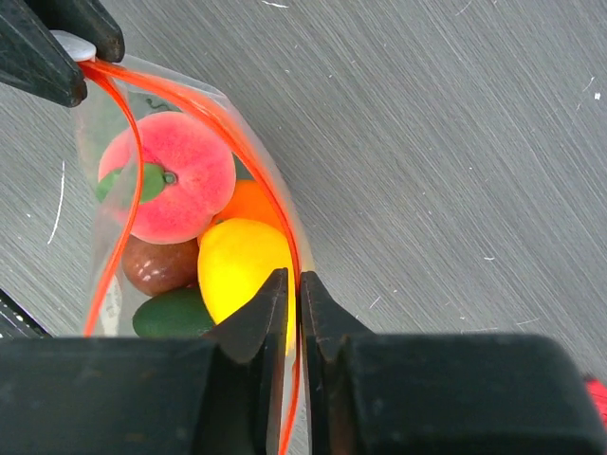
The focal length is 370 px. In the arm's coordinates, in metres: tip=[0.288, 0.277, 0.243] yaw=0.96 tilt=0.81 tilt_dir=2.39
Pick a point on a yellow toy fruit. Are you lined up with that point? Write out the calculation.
Yellow toy fruit: at (241, 250)
Where the gripper would land, going straight down: (281, 257)
Offset right in the image ≈ -0.020 m
Offset up in the image ≈ 0.004 m
Image right, in the arm's axes = (cos(yaw), sin(yaw)) = (cos(0.96), sin(0.96)) = (0.574, 0.819)
Image up, in the arm's axes = (-sin(yaw), cos(yaw)) = (-0.819, 0.574)
Move = offset right × image right + offset up × image up = -0.020 × (0.574, 0.819) + 0.004 × (-0.819, 0.574) = (-0.015, -0.014) m
Goal = tip + move = (0.288, 0.277) + (-0.015, -0.014) = (0.273, 0.263) m
Length of the move = √((-0.015)² + (-0.014)²) = 0.021 m
Lined up (within 0.02 m)? 0.021 ≥ 0.02, so no
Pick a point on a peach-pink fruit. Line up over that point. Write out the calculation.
Peach-pink fruit: at (180, 144)
Where the gripper would land, going straight down: (281, 257)
Offset right in the image ≈ -0.054 m
Offset up in the image ≈ 0.063 m
Image right, in the arm's axes = (cos(yaw), sin(yaw)) = (cos(0.96), sin(0.96)) = (0.574, 0.819)
Image up, in the arm's axes = (-sin(yaw), cos(yaw)) = (-0.819, 0.574)
Move = offset right × image right + offset up × image up = -0.054 × (0.574, 0.819) + 0.063 × (-0.819, 0.574) = (-0.083, -0.008) m
Goal = tip + move = (0.288, 0.277) + (-0.083, -0.008) = (0.205, 0.269) m
Length of the move = √((-0.083)² + (-0.008)²) = 0.083 m
Already lined up (within 0.02 m)? 0.083 ≥ 0.02, so no
